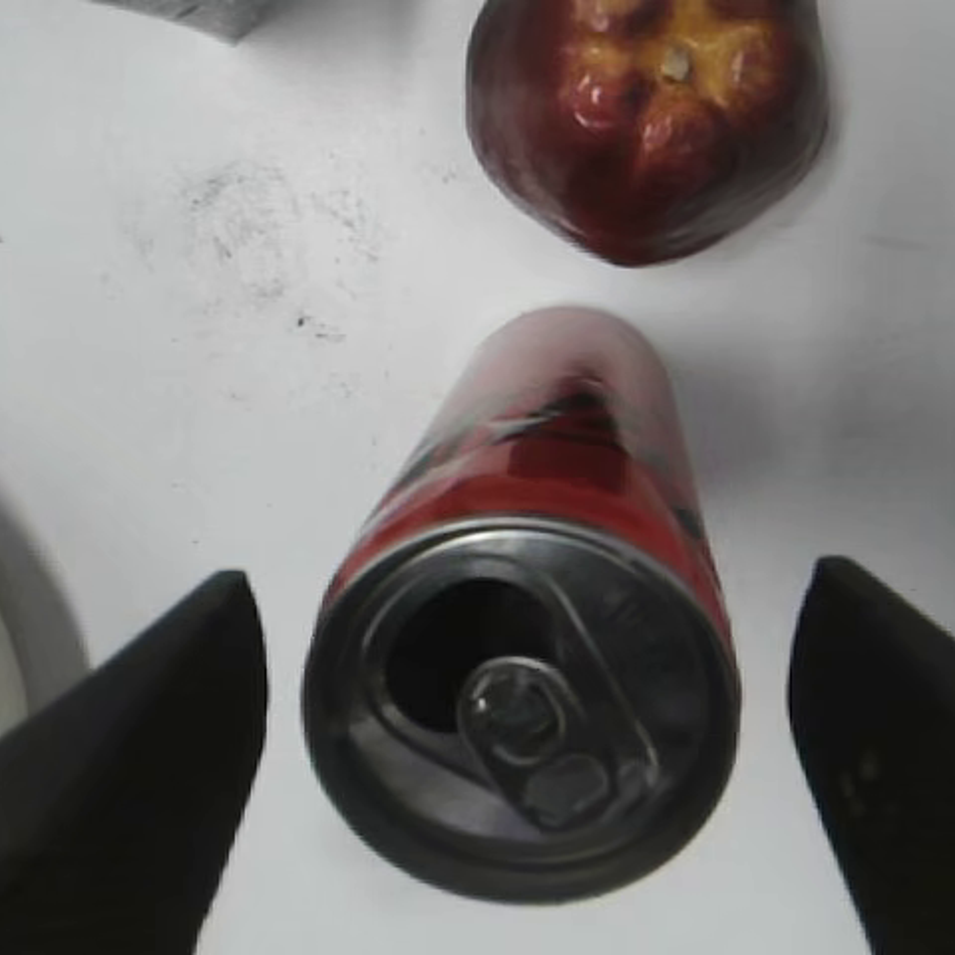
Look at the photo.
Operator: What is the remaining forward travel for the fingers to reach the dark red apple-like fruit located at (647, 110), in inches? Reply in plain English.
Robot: Along where the gripper points, the separation between its tips and the dark red apple-like fruit located at (647, 110) is 2.7 in.
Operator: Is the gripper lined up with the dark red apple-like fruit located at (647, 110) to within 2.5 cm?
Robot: nope
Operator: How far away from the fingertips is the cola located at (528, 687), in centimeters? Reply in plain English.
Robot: The distance from the fingertips to the cola located at (528, 687) is 0.5 cm.
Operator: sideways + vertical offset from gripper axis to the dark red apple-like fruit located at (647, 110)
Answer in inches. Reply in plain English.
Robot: The in-plane displacement from the gripper axis to the dark red apple-like fruit located at (647, 110) amounts to 0.8 in right and 2.2 in up.
